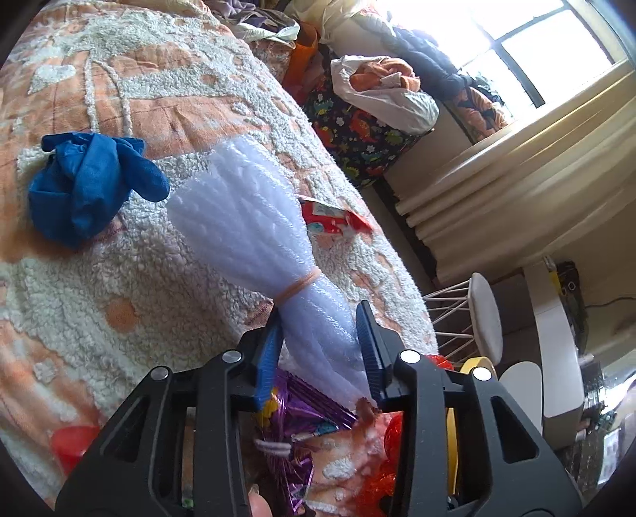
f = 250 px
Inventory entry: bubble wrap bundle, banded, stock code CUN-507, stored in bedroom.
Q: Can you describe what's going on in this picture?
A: A black two-jawed gripper is reaching over a bed with a fluffy orange-and-white cover, where a banded bundle of bubble wrap lies among a knotted blue item and shiny purple and red things. Behind the bed are piled fabrics, a bright window with a pale curtain, and some white furniture.
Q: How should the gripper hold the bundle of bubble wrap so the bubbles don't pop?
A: Close gently around the gathered part near the band, using only light pressure.
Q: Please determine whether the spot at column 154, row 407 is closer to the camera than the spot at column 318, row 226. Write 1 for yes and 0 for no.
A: 1
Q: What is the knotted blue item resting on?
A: The fluffy orange-and-white bedspread.
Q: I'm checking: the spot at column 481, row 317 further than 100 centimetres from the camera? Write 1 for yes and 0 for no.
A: 0
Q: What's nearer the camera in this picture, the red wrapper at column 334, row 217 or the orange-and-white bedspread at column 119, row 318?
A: the orange-and-white bedspread
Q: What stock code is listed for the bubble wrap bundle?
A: The stock code listed is CUN-507.
